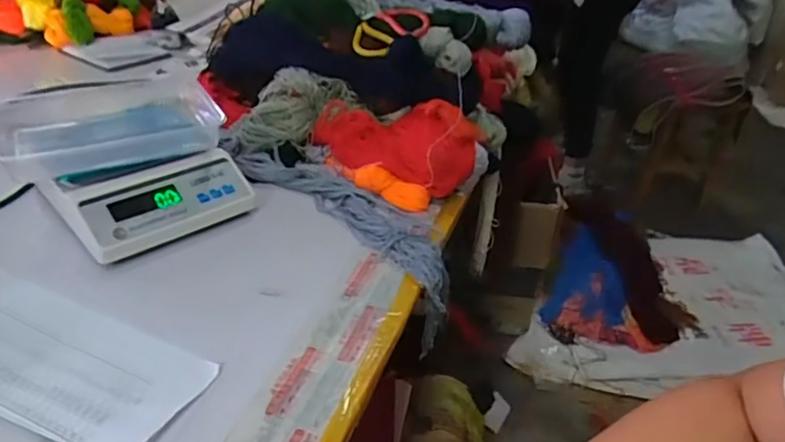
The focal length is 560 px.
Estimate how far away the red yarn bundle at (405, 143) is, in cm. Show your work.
Edge pixels: (323, 108), (475, 163)
Physical span ≈ 22.4 cm
Span in the image = √((475 − 323)² + (163 − 108)²) = 162 px
Distance from the camera = focal length × physical span ÷ span in the image = 560 × 22.4 ÷ 162 = 77.4 cm
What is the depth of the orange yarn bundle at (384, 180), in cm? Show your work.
Edge pixels: (327, 157), (429, 206)
Physical span ≈ 15.2 cm
Span in the image = √((429 − 327)² + (206 − 157)²) = 113 px
Distance from the camera = focal length × physical span ÷ span in the image = 560 × 15.2 ÷ 113 = 75.3 cm
